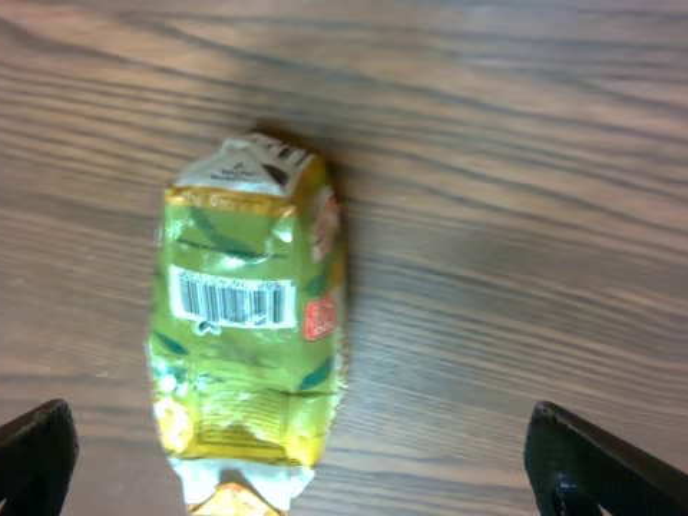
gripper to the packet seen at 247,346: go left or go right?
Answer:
To bring the tool in line with the packet seen at 247,346, nudge it left.
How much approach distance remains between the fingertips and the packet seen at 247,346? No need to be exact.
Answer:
The approach-axis offset between the TCP and the packet seen at 247,346 is 5 cm.
